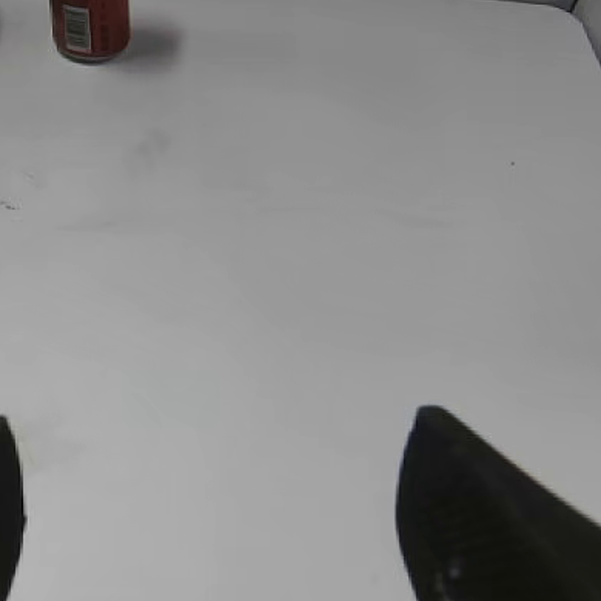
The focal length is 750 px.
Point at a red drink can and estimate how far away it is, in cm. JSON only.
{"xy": [91, 14], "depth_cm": 50.7}
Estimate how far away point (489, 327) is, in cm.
41.5
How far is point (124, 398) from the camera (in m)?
0.371
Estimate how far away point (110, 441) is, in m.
0.356
